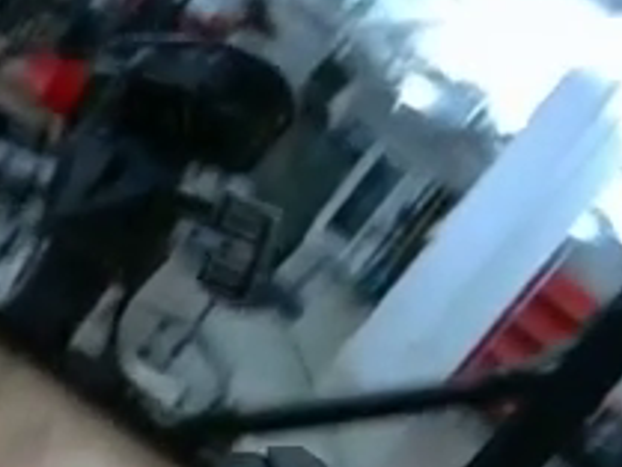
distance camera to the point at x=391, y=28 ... 5.00 m
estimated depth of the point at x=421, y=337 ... 4.56 m
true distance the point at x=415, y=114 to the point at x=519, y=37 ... 0.64 m
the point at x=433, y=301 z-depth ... 4.57 m
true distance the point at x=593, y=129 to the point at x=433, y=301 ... 1.05 m
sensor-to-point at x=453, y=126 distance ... 4.76 m
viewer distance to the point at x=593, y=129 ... 4.61 m
